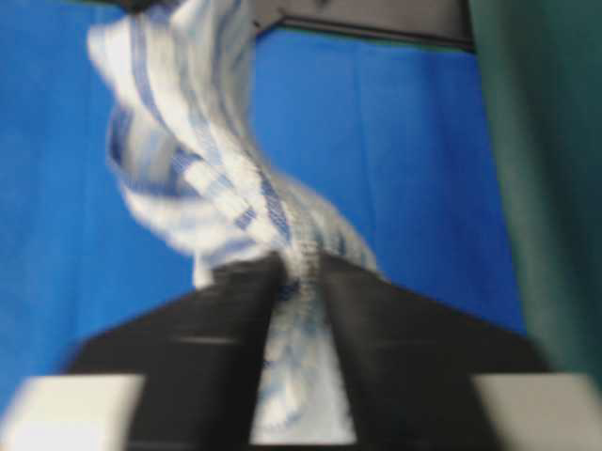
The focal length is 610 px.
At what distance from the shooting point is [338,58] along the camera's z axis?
2.030 feet

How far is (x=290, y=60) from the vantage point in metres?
0.606

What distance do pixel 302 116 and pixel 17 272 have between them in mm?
292

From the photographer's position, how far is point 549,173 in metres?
0.581

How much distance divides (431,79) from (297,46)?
0.144 meters

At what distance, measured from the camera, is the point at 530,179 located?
59.2cm

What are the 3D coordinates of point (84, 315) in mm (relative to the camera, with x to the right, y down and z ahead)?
(-178, 67, 511)

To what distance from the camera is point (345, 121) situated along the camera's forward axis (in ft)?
1.973

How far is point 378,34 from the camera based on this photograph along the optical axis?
63.2cm

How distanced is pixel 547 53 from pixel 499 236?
0.181m

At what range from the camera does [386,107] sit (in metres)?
0.615

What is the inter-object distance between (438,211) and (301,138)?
15.2cm

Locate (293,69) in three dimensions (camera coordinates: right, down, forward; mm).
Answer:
(-4, -163, 603)

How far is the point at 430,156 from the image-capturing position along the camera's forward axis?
2.007ft

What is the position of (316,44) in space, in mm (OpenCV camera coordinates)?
(19, -192, 618)

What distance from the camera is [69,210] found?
52.8 cm

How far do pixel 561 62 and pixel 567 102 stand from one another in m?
0.040

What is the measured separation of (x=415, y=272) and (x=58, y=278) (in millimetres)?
318
